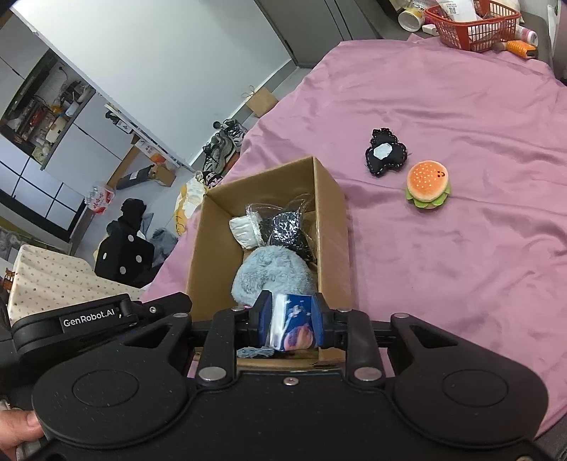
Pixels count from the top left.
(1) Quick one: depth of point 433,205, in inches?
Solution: 9.9 in
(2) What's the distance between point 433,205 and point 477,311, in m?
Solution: 0.120 m
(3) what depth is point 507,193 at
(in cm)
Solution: 21.7 cm
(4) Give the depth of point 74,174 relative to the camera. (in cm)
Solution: 174.6 cm
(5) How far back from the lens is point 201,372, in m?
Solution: 0.056 m
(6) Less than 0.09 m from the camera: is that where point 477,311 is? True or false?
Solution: false
